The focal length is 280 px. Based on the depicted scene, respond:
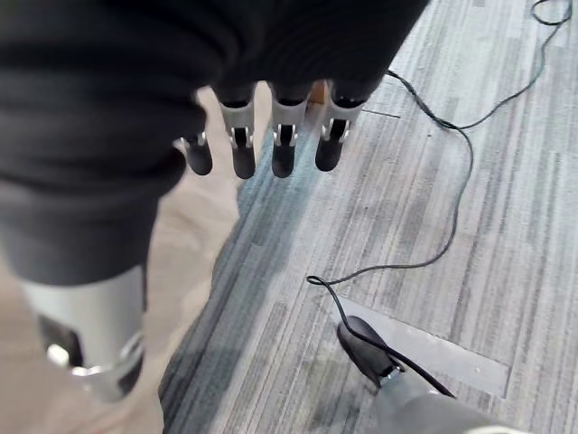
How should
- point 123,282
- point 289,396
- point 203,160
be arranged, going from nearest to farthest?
point 123,282 < point 203,160 < point 289,396

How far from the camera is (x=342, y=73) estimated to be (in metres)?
0.081

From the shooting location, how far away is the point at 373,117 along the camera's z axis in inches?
28.00

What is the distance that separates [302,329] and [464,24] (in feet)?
2.840

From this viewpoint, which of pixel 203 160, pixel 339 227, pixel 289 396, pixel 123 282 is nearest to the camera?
pixel 123 282

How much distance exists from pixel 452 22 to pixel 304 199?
613 millimetres

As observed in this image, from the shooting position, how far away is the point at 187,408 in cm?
59.4

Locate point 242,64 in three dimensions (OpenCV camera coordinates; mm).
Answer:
(-10, -41, 69)

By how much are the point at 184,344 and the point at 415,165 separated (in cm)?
66.6

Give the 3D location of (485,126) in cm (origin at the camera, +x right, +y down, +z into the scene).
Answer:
(46.2, -24.3, 65.0)

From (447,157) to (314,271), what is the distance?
1.307 ft

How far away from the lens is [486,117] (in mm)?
655

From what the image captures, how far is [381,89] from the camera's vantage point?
72.7 cm

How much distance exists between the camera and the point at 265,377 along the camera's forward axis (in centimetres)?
58.6

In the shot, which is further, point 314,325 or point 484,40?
point 484,40

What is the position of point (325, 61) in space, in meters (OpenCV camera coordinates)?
(0.011, -0.045, 0.074)

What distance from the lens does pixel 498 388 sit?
1.682 feet

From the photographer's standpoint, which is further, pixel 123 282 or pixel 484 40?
pixel 484 40

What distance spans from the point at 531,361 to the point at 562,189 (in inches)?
13.89

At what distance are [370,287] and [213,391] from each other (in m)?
0.394

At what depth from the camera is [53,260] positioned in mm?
58

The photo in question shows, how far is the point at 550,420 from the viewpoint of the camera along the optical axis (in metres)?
0.484
